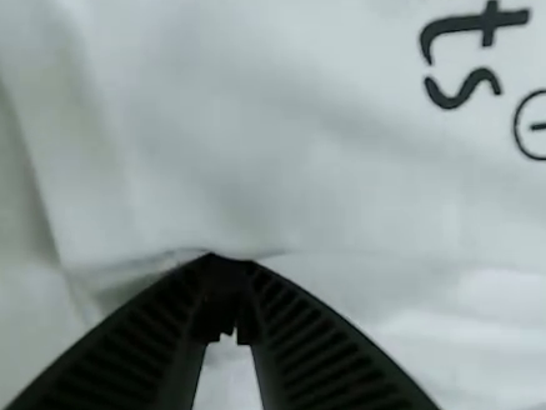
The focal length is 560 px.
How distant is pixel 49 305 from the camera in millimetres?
118

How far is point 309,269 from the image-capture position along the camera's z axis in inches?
5.93

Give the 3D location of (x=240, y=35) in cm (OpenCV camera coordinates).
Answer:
(-0.7, -3.5, 11.5)

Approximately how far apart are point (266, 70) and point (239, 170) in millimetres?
24

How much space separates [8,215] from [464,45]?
9.2 cm

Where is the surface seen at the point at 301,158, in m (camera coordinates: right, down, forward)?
(0.007, -0.011, 0.131)

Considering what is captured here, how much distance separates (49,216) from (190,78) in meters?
0.040

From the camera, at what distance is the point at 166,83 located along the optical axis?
0.389 feet

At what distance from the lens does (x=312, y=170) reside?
0.437 feet

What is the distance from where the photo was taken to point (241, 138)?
0.416 ft

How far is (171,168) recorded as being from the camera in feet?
0.423

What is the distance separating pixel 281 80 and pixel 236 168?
0.075 ft

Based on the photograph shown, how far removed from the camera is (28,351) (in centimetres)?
12.9

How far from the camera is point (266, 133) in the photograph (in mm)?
127

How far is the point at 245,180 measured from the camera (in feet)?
0.433

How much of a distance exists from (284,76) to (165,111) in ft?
0.088

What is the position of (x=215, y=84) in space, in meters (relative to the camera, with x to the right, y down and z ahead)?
(-0.012, -0.026, 0.120)
